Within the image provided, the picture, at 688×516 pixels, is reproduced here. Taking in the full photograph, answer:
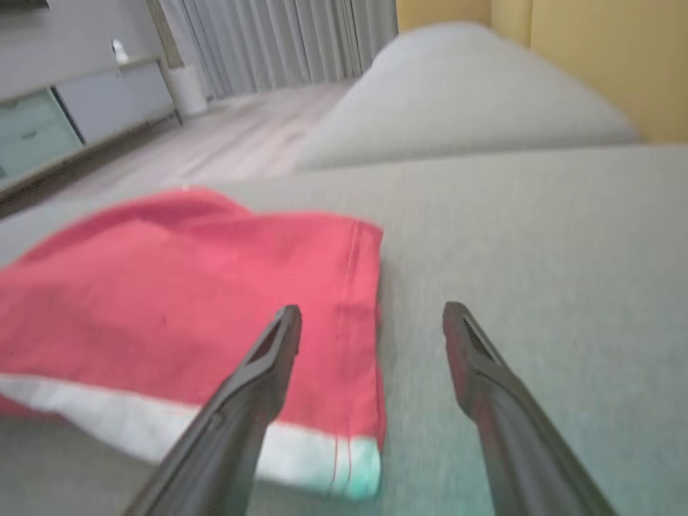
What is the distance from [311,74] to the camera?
140.99 inches

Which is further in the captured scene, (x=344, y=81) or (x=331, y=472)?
(x=344, y=81)

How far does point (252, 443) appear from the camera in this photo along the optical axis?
7.2 centimetres

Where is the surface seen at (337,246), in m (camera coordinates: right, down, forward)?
(-0.004, -0.006, 0.201)

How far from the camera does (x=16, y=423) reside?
186mm

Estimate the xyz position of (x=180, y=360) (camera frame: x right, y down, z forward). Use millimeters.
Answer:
(-73, 46, 160)

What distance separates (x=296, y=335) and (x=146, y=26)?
12.192 ft

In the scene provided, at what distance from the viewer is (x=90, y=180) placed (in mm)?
2098

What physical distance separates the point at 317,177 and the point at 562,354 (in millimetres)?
293

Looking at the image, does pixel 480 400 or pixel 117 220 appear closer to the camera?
pixel 480 400

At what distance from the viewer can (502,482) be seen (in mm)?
59

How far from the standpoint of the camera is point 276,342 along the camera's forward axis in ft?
0.304

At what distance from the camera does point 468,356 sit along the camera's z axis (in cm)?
8.1

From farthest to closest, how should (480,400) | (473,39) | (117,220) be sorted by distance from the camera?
(473,39) → (117,220) → (480,400)

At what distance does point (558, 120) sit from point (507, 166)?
10.62 inches

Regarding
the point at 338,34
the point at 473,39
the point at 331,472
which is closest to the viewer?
the point at 331,472

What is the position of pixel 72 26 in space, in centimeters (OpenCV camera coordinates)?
(-173.2, -148.1, 238.6)

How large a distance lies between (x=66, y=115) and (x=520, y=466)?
8.693ft

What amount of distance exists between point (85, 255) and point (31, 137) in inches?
89.97

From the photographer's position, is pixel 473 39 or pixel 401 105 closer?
pixel 401 105

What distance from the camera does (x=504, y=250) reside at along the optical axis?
0.213m

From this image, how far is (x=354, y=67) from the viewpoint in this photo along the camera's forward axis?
3.454 meters

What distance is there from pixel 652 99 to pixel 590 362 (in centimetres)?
58.6
